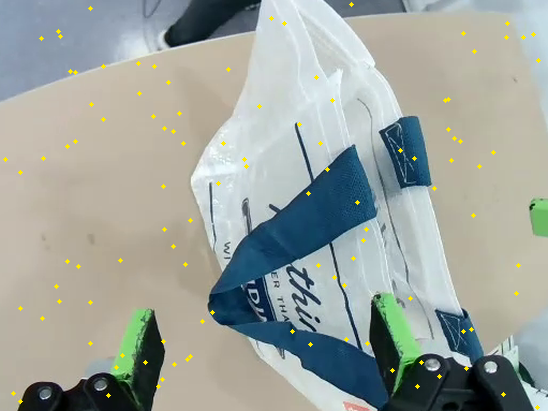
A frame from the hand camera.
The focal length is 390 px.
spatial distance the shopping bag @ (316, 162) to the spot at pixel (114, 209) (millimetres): 291
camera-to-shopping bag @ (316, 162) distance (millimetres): 214
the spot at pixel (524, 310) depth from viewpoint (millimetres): 606
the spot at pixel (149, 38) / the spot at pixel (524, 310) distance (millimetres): 1374
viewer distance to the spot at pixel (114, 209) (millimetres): 418
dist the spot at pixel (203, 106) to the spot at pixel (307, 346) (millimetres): 301
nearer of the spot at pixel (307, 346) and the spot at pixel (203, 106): spot at pixel (307, 346)
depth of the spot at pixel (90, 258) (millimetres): 410
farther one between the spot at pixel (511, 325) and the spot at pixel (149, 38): spot at pixel (149, 38)
